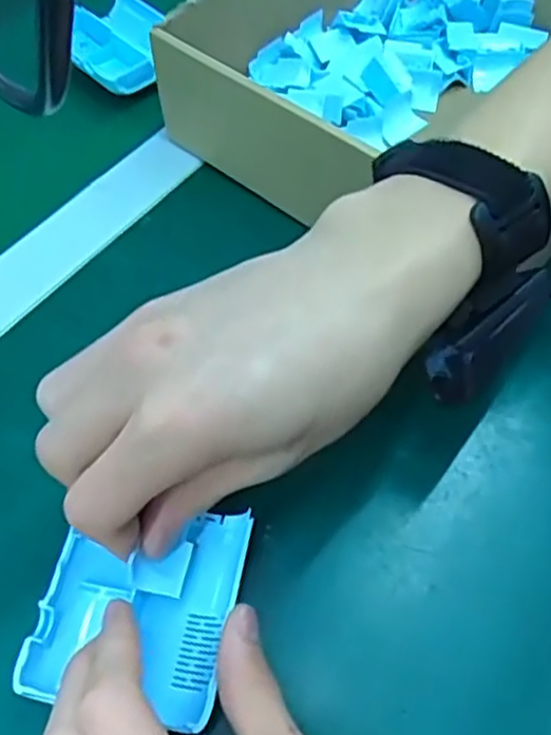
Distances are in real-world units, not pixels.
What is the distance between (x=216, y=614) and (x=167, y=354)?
0.373 ft

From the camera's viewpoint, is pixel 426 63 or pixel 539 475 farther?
pixel 426 63

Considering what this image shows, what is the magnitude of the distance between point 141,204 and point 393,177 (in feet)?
0.64

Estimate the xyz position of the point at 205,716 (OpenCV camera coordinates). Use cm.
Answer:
(-2.3, 11.6, 24.2)

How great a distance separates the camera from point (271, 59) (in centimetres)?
44.2

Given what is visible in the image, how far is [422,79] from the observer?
443 mm

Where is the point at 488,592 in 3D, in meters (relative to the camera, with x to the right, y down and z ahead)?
(0.088, 0.093, 0.298)

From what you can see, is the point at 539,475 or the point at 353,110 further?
the point at 353,110

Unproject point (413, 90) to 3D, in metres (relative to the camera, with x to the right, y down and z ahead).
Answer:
(0.085, -0.172, 0.438)

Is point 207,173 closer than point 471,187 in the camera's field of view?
No

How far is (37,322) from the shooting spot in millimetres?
356

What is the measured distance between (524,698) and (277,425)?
16.1 centimetres

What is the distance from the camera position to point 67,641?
26.7cm

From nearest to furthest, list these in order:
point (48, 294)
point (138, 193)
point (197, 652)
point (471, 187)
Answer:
point (471, 187)
point (197, 652)
point (48, 294)
point (138, 193)

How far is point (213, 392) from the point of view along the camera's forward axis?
0.682 feet

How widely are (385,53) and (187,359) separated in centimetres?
31.5

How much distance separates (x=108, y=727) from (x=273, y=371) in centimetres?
11.2

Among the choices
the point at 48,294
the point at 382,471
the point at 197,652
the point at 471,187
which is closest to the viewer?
the point at 471,187

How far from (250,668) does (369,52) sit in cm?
36.7

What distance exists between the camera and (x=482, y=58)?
45.0 cm

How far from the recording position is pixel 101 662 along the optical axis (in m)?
0.23

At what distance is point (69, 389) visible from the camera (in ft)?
0.78

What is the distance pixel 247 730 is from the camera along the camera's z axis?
22.9 cm
